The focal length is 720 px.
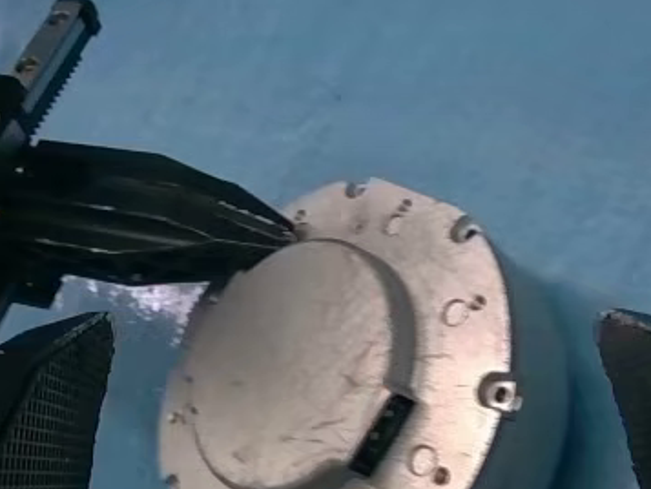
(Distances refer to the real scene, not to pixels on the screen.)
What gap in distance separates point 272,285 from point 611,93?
0.349 feet

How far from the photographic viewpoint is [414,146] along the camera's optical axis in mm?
235

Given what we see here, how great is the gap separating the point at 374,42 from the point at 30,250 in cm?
16.2

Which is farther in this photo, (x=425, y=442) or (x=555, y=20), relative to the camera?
(x=555, y=20)

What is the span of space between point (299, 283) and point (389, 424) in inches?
1.43

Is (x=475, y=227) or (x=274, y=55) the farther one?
(x=274, y=55)

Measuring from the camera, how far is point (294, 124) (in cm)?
28.2

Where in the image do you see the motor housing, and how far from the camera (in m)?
(502, 446), 0.128 m

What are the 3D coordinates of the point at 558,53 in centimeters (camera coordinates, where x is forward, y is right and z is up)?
(21.5, 6.7, 5.5)

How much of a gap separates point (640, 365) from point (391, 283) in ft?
0.197

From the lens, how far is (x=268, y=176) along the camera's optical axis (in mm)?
276

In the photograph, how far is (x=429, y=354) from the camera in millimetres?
139

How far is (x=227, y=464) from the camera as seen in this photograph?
0.145m

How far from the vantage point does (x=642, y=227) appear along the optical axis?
0.173m

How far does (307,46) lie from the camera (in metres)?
0.304

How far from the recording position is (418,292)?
14.7cm

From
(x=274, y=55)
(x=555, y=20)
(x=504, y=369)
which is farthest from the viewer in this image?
(x=274, y=55)

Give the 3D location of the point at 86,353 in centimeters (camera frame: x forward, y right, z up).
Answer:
(9.1, -3.1, -1.4)
